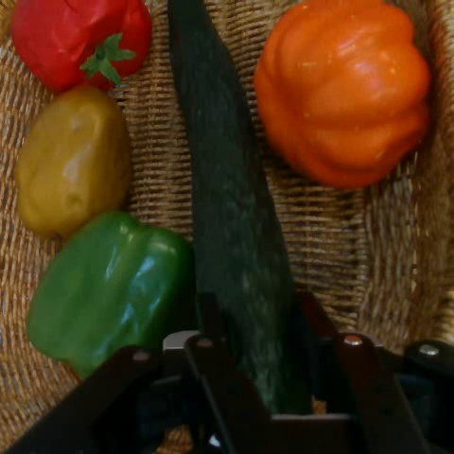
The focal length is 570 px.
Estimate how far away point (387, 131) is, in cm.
22.6
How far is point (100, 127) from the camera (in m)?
0.303
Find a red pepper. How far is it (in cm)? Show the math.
Pixel: (83, 39)
Opposite edges: (15, 46), (149, 46)
Span in pixels = 149 − 15 = 134 px
Actual span ≈ 7.8 cm
Distance from the camera = focal length × actual span ÷ span in pixels = 570 × 7.8 ÷ 134 = 33.2 cm
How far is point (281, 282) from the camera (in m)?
0.204
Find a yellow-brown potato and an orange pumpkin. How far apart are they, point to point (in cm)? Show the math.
Yellow-brown potato: pixel (74, 161), depth ≈ 29.5 cm
Orange pumpkin: pixel (342, 90), depth ≈ 22.3 cm
Offset in the image plane ≈ 11.5 cm
Depth offset = 29.5 − 22.3 = 7.2 cm
Straight-line distance = √(offset in the image plane² + depth offset²) = √(11.5² + 7.2²) = 13.6 cm
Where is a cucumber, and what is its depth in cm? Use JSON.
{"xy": [227, 209], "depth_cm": 22.6}
